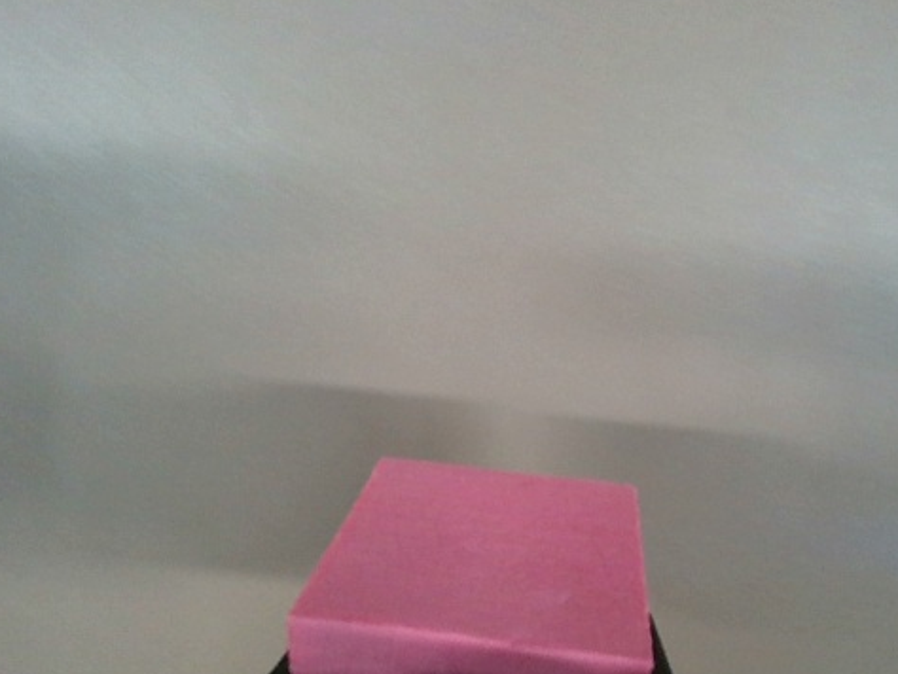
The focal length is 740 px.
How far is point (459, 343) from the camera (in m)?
0.251
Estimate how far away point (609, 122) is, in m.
0.234
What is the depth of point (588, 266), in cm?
24.5
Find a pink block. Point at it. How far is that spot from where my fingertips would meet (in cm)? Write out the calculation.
Where the fingertips would meet: pixel (482, 669), depth ≈ 16.4 cm
Pink block: pixel (470, 650), depth ≈ 11.8 cm
Ahead = object depth - fingertip depth = 11.8 - 16.4 = -4.6 cm
Right of the fingertips ≈ 0.1 cm
Down from the fingertips ≈ -2.1 cm
Distance = sqrt(ahead^2 + right^2 + down^2) = sqrt((-4.6)^2 + 0.1^2 + (-2.1)^2) = 5.1 cm
